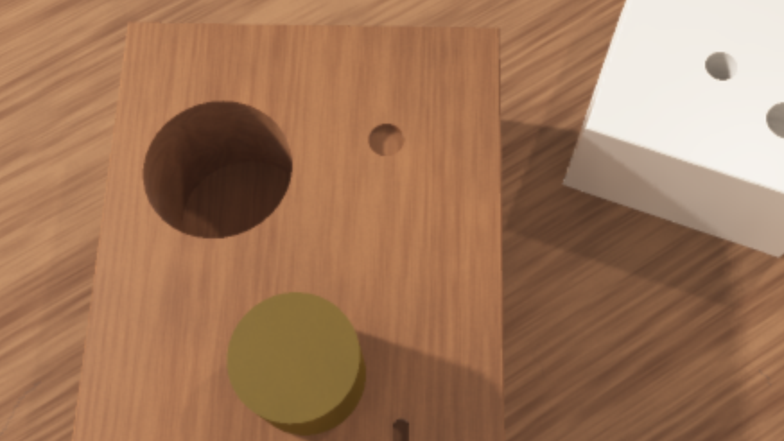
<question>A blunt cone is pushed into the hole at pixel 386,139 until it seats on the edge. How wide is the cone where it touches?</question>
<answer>1.0 centimeters</answer>
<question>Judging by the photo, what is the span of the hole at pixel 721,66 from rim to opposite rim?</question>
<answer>1.0 centimeters</answer>
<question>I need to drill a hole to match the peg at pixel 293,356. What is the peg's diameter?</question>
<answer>3.1 centimeters</answer>
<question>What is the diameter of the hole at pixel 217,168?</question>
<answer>4.2 centimeters</answer>
